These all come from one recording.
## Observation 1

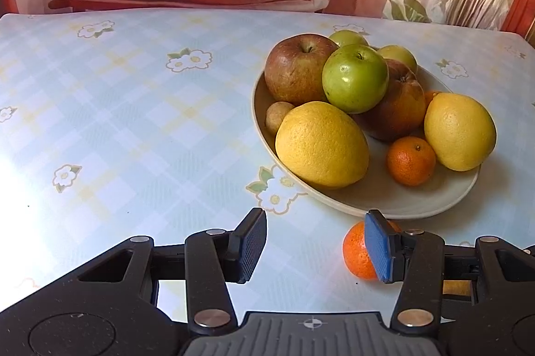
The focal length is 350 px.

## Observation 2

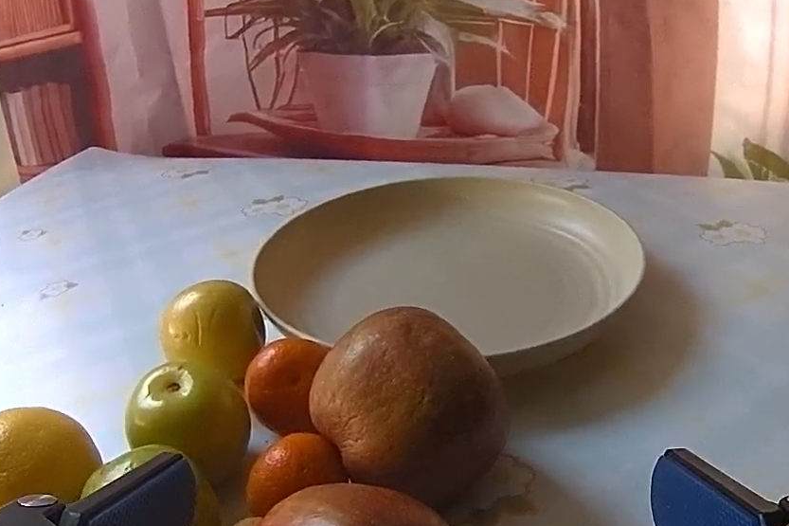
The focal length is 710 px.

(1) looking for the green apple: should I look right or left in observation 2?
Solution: left
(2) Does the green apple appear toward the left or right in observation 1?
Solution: right
